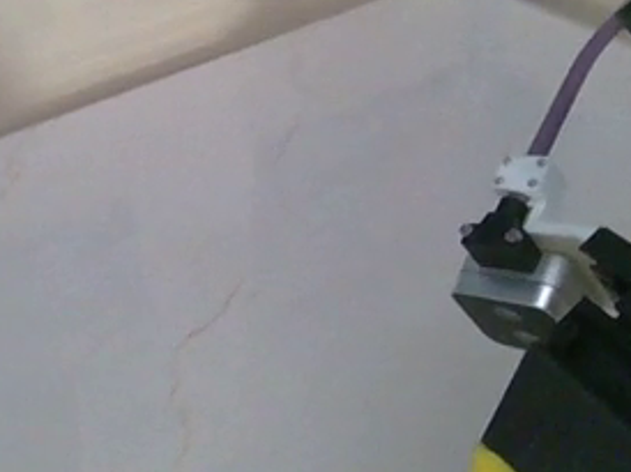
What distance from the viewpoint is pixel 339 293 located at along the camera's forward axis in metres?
0.49

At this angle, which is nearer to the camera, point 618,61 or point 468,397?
point 468,397

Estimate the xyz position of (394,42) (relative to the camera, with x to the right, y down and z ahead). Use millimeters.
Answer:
(62, -153, 720)

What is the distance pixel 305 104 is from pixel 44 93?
7.37 inches

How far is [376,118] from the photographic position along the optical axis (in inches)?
24.75

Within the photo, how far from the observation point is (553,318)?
0.32 metres

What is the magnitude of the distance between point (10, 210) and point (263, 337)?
18.5 centimetres

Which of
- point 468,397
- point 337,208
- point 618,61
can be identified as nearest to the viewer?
point 468,397

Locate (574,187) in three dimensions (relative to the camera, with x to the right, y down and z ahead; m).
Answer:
(0.158, -0.031, 0.577)

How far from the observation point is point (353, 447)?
0.41 m

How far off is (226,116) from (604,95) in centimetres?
27.0

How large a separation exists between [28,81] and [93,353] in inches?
10.10

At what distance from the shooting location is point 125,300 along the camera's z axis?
0.48 m

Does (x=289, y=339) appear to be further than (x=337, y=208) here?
No

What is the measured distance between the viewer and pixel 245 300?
18.98 inches

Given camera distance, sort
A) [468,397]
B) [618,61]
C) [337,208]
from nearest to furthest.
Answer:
1. [468,397]
2. [337,208]
3. [618,61]

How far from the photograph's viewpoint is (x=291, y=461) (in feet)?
1.33

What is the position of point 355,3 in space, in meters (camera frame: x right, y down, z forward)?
(0.035, -0.207, 0.802)

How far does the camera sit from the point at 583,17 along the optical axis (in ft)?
2.71

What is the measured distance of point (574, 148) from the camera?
611mm

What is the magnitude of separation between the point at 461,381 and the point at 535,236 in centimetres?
14.2

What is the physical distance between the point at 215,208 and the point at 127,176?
0.07 meters
